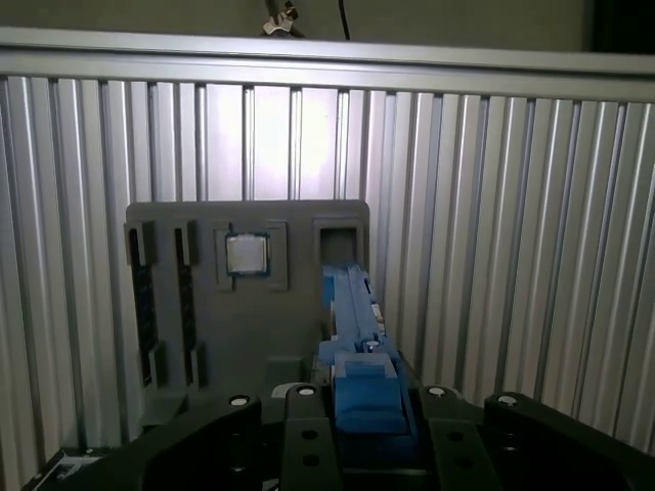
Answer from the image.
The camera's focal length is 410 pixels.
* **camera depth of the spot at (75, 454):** 37.4 cm.
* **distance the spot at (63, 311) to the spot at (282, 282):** 19.9 cm.
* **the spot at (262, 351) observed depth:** 36.1 cm.
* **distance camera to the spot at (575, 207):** 35.5 cm.
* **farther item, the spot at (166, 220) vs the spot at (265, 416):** The spot at (166, 220).
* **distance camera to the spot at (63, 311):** 35.7 cm.
